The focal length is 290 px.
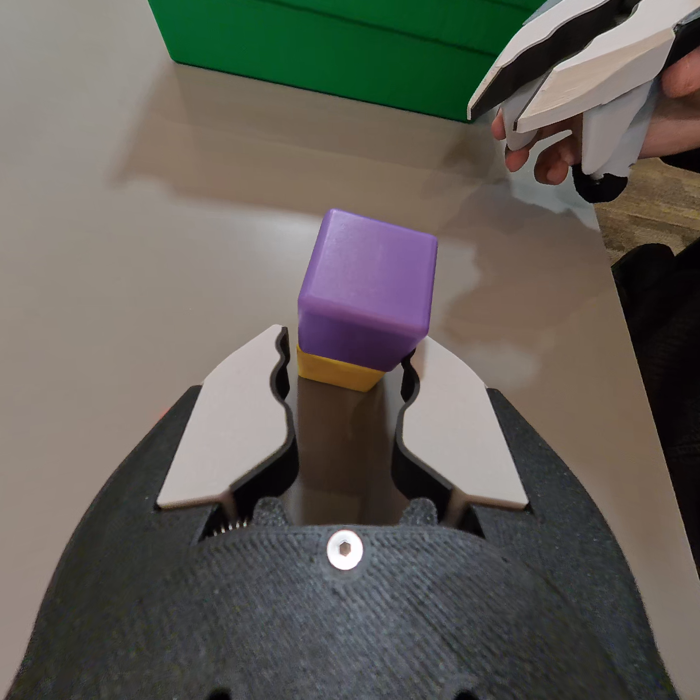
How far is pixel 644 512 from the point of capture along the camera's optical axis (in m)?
0.165

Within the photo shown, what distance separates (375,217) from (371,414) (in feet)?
0.470

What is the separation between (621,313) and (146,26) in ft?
1.485

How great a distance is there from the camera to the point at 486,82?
151 mm

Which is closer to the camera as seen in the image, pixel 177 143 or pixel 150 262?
pixel 150 262

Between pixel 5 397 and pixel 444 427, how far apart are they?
7.75 inches

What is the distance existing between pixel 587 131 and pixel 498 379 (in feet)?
0.436

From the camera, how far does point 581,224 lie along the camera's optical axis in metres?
0.246

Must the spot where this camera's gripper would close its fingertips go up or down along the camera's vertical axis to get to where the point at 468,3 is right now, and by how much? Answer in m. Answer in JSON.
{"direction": "up", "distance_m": 0.221}

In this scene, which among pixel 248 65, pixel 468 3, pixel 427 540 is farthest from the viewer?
pixel 248 65

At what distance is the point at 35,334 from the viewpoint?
0.150m

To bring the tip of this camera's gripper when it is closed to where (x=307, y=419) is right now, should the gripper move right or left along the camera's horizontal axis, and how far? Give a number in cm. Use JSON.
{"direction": "left", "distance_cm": 2.1}

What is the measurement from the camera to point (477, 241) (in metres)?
0.222

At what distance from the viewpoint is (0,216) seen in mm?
170

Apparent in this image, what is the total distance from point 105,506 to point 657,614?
243 mm

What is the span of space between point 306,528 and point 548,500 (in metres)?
0.050

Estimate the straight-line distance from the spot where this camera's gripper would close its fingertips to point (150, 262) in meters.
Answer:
0.128

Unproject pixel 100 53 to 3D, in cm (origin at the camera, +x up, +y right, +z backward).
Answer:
(23.4, -19.7, -23.1)

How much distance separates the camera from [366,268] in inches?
3.73

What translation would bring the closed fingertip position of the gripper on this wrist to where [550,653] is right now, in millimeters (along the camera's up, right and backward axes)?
(-51, 29, 104)

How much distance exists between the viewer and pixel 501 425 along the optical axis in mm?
78

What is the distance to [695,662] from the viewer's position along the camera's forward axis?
0.142 m

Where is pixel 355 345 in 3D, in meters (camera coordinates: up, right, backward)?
(0.002, 0.002, -0.106)

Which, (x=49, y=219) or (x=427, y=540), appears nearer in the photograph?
(x=427, y=540)

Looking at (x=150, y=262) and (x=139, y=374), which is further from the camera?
(x=150, y=262)

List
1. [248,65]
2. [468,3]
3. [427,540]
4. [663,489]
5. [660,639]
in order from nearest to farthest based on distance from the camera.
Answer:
[427,540]
[660,639]
[663,489]
[468,3]
[248,65]

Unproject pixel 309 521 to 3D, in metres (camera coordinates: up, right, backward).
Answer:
(-0.081, -0.019, -0.139)
